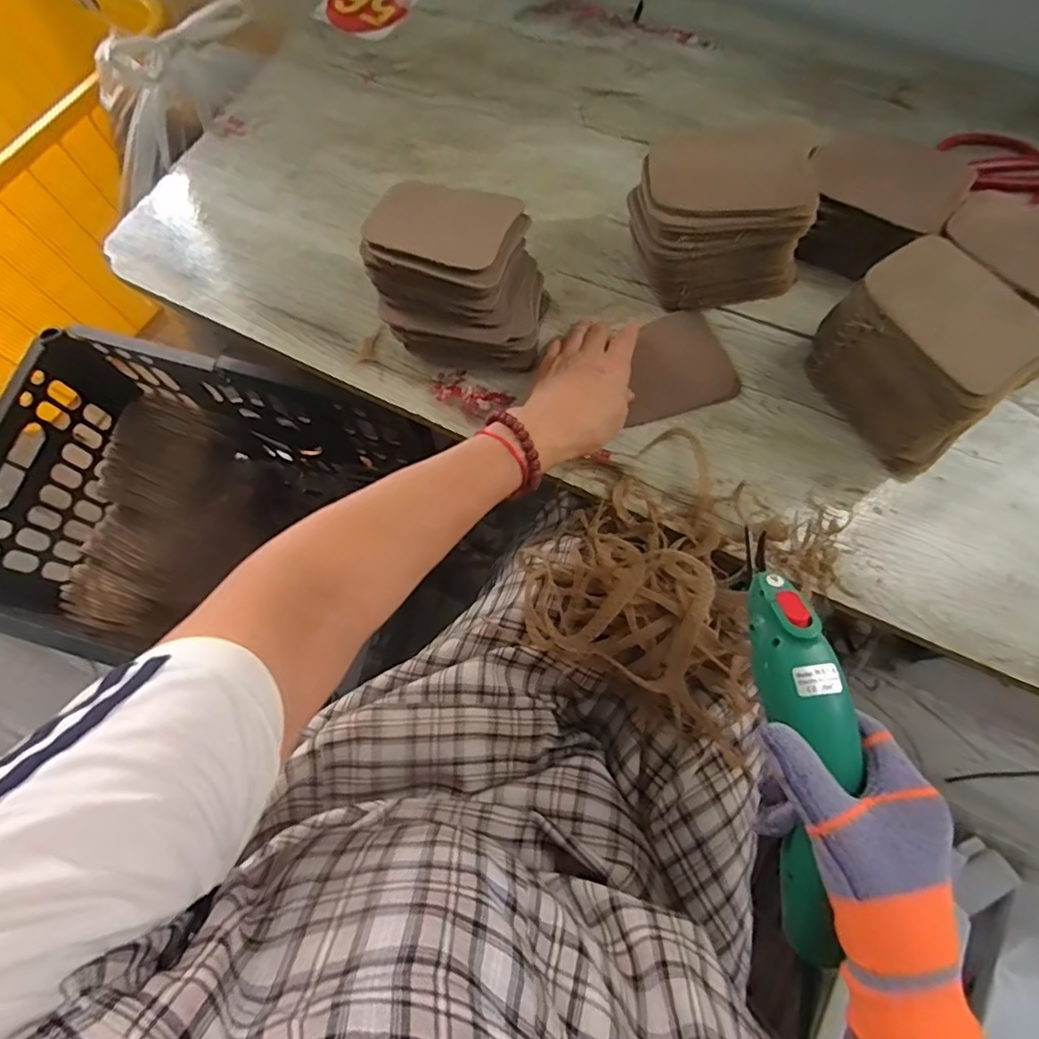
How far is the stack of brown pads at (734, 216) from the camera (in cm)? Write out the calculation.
Endpoints: (627, 204), (819, 204)
Real size ≈ 16.0 cm
Apparent size = 819 - 627 = 192 px
Focal length ≈ 580 px
Depth = focal length × real size / apparent size = 580 × 16.0 / 192 = 48.3 cm
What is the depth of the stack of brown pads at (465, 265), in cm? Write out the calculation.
Endpoints: (454, 188), (454, 367)
Real size ≈ 14.6 cm
Apparent size = 367 - 188 = 179 px
Depth = focal length × real size / apparent size = 580 × 14.6 / 179 = 47.3 cm
